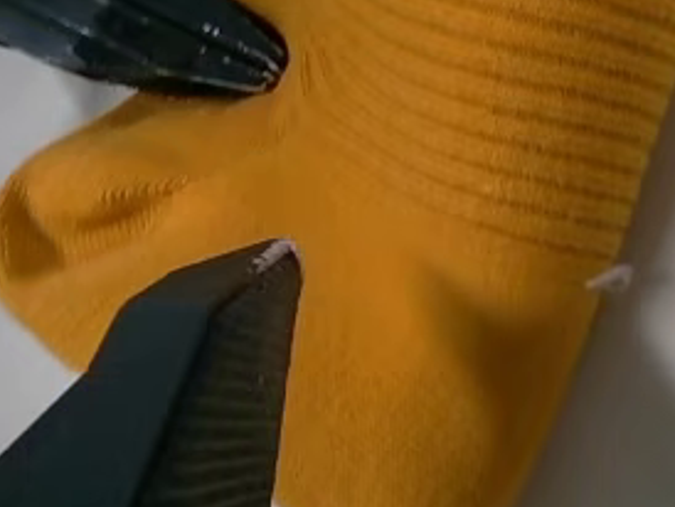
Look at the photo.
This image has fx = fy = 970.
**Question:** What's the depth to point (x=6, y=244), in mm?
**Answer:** Roughly 170mm.

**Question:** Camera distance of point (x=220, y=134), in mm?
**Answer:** 165mm, roughly.

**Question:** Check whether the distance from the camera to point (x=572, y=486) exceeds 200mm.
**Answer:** No.

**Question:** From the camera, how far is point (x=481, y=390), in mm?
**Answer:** 115mm, roughly.

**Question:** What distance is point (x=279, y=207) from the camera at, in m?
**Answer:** I'd estimate 0.149m.

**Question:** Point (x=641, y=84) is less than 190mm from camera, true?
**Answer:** Yes.

